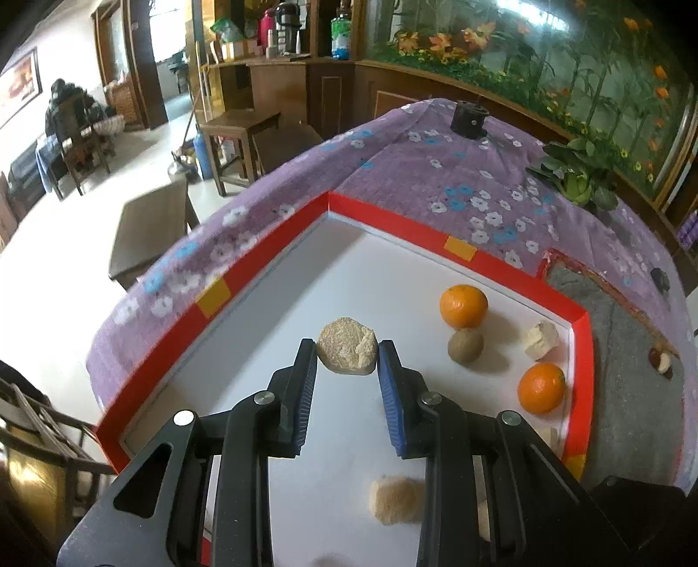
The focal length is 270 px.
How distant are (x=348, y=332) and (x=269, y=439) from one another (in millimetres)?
64

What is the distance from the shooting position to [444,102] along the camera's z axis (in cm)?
51.4

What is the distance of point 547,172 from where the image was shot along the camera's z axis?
1.127 ft

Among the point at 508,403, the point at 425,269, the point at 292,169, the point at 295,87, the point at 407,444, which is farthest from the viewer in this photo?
the point at 295,87

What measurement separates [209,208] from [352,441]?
154.8cm

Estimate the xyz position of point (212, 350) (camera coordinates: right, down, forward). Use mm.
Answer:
(-85, 42, 153)

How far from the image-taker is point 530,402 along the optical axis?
0.402 feet

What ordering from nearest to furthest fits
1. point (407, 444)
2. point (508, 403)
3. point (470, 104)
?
point (407, 444) → point (508, 403) → point (470, 104)

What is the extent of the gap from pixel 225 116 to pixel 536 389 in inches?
63.99

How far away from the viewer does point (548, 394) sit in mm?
115

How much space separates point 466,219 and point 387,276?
13.2cm

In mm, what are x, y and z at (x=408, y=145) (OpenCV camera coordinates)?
(92, -203, 349)

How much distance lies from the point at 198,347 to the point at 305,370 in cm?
10.0

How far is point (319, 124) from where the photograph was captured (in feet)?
4.279

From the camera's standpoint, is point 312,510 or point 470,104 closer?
point 312,510

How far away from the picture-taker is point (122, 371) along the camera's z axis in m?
0.136

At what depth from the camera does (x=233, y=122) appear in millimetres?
1081

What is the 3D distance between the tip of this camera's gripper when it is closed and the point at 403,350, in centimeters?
4.9

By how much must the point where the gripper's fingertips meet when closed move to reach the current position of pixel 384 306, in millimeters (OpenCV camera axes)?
(27, -20, 53)

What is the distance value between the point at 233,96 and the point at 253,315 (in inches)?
81.19

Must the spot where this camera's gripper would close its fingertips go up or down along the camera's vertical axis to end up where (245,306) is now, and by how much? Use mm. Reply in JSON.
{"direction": "up", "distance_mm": 20}

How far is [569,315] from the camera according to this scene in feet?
0.557

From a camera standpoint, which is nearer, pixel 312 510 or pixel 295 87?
pixel 312 510

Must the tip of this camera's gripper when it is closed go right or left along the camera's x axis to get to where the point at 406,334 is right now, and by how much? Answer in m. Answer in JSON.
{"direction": "right", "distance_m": 0.040}

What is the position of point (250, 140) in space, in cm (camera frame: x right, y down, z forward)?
(-43.0, -65.2, 103.8)

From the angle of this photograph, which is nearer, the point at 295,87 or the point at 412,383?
the point at 412,383

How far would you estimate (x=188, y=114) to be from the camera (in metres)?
2.440
